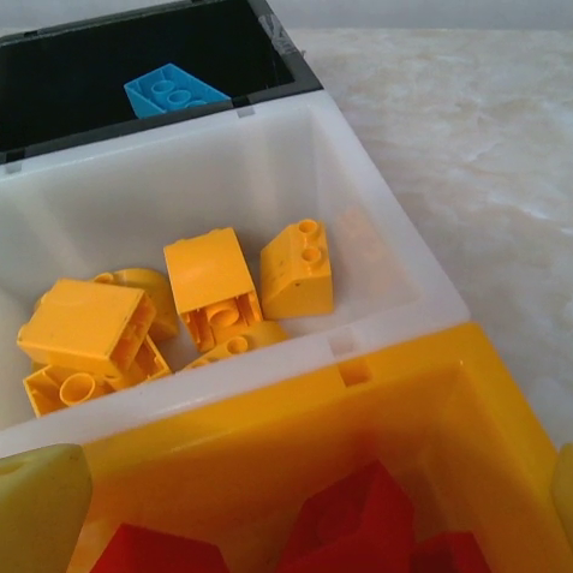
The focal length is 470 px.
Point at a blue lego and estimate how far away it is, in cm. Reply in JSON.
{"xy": [168, 89], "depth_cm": 26.5}
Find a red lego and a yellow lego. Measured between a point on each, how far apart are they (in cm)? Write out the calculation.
Red lego: pixel (352, 527), depth ≈ 12.6 cm
Yellow lego: pixel (297, 279), depth ≈ 19.5 cm
Difference in the image plane ≈ 7.0 cm
Depth difference = 19.5 − 12.6 = 6.9 cm
Distance = √(difference in the image plane² + depth difference²) = √(7.0² + 6.9²) = 9.8 cm
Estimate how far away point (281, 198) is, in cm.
21.1
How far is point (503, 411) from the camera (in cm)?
10.7
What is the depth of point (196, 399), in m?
0.115
